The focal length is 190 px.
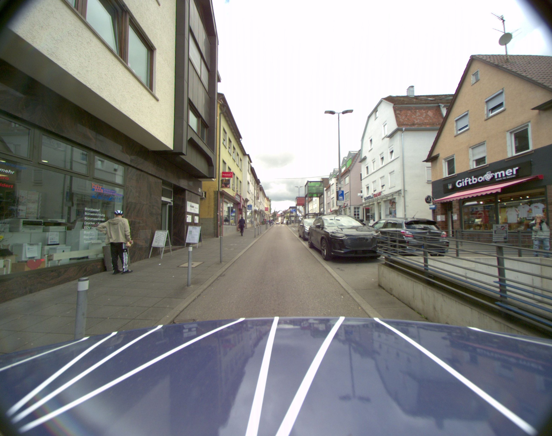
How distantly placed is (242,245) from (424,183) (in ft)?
62.8

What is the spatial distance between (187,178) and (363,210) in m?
30.8

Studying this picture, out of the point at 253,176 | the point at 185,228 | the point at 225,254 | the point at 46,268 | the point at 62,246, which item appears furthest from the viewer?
the point at 253,176

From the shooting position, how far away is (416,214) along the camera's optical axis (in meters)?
19.2

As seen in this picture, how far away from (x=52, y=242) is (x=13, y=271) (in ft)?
2.90

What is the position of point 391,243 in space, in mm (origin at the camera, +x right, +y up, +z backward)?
(2398, -488, -4052)

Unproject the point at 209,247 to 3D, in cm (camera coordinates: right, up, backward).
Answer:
(-384, -153, -1100)

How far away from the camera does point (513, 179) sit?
33.0 ft

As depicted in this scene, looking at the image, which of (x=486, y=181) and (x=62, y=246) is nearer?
(x=62, y=246)

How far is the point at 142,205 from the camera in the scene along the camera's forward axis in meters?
6.71

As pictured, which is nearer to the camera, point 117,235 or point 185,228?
point 117,235

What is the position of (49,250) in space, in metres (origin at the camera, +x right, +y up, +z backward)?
(-5.63, -0.74, -4.79)

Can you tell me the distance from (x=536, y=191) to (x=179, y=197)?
1730 centimetres

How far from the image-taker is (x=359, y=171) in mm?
33708

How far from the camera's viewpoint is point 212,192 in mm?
14504

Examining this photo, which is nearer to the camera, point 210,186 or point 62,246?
point 62,246

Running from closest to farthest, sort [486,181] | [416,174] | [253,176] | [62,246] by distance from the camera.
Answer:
[62,246] → [486,181] → [416,174] → [253,176]

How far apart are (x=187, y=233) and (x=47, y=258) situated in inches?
208

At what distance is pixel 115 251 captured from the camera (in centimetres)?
499

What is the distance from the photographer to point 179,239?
9.57 metres

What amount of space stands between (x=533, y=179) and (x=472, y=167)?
348 cm

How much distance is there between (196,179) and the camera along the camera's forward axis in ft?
34.3

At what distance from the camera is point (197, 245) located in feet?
31.5
